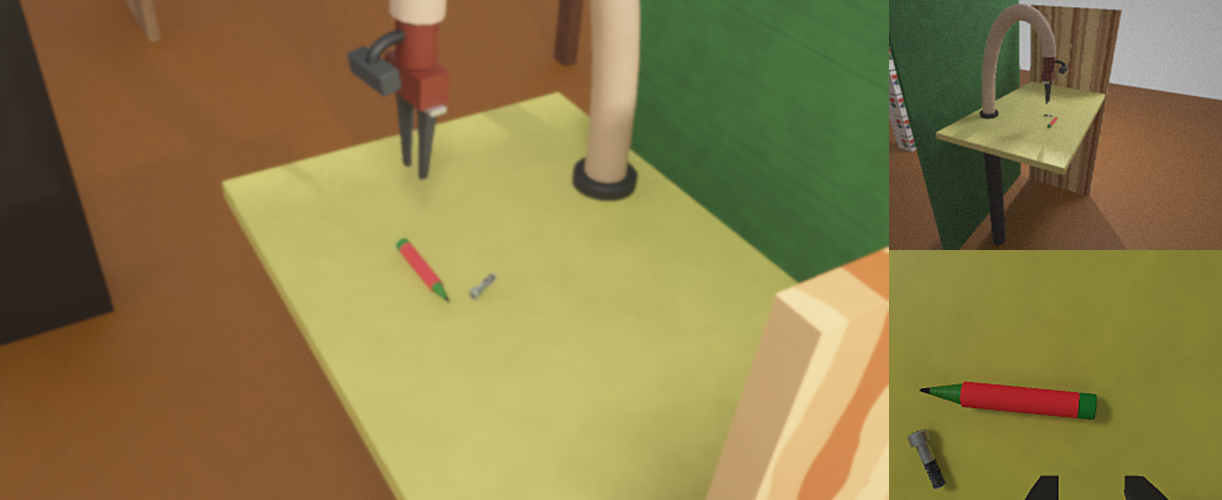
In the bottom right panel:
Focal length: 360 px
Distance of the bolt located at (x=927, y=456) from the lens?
Its depth is about 9.9 in.
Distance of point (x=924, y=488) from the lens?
Its depth is about 10.5 in.
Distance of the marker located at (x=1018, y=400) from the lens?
Its depth is about 9.5 in.
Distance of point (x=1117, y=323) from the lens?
Its depth is about 10.0 in.
